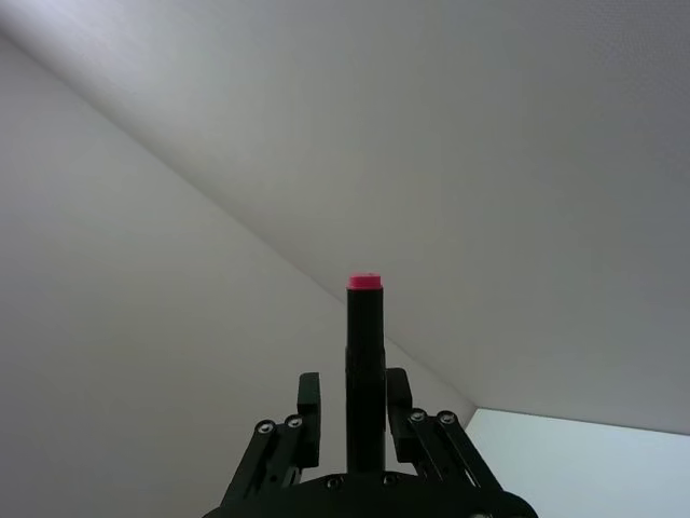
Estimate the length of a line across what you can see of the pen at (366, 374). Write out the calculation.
Real size ≈ 1.4 cm
Endpoints: (346, 374), (385, 374)
Size in pixels = 385 − 346 = 39 px
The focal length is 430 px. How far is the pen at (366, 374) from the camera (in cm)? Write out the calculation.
Depth = focal length × real size / size in pixels = 430 × 1.4 / 39 = 15.4 cm
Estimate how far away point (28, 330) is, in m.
0.749
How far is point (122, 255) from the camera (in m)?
0.832
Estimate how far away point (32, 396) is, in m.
0.728
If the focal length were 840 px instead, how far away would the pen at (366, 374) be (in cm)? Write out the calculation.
Depth = focal length × real size / size in pixels = 840 × 1.4 / 39 = 30.2 cm
